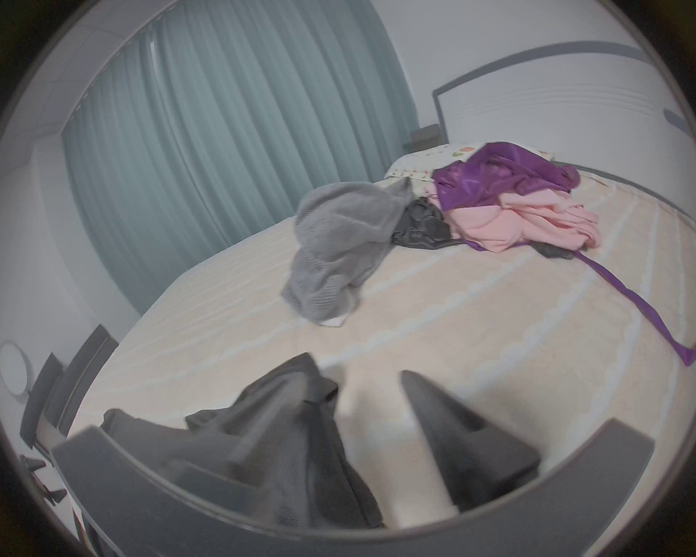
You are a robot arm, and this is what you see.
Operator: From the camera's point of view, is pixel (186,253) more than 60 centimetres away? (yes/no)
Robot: Yes
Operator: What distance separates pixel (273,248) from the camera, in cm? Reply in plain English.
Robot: Approximately 57.6 centimetres.
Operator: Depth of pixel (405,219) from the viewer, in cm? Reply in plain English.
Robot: Depth: 29.6 centimetres.
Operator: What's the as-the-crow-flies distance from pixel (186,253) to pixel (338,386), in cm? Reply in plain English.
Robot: Straight line: 180.7 centimetres.
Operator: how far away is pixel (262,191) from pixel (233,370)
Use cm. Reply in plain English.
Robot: About 132.9 centimetres.
